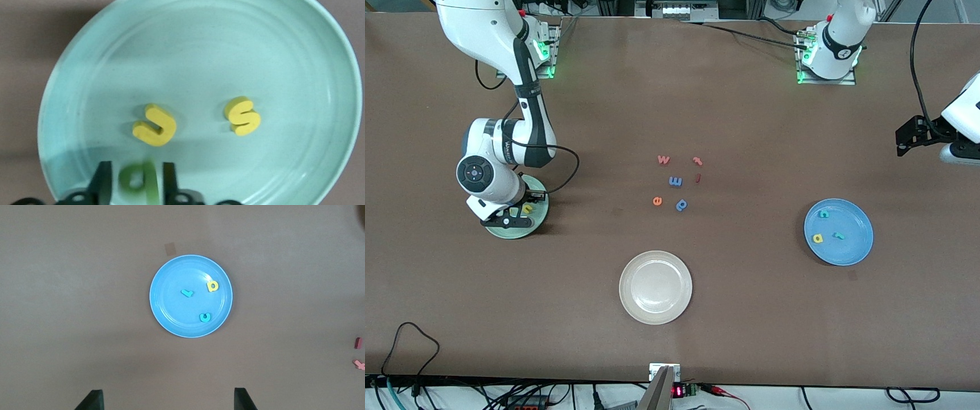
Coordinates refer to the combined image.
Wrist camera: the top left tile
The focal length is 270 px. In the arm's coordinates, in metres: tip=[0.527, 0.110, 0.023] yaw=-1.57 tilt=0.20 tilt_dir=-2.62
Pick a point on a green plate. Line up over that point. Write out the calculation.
Green plate: pixel (223, 38)
Spot straight below the gripper: (137, 160)
Error right in the image ≈ 0.055 m
Error up in the image ≈ 0.082 m
Image right, in the arm's axes = (cos(yaw), sin(yaw)) = (cos(-1.57), sin(-1.57)) = (0.001, -1.000)
Image up, in the arm's axes = (-sin(yaw), cos(yaw)) = (1.000, 0.001)
Move = error right · image right + error up · image up = 0.055 · (0.001, -1.000) + 0.082 · (1.000, 0.001) = (0.082, -0.055) m
Goal = tip + move = (0.527, 0.110) + (0.082, -0.055) = (0.609, 0.055) m
Length of the move = √(0.082² + (-0.055)²) = 0.099 m
Lined up before moving (within 0.02 m)? 0.099 ≥ 0.02, so no
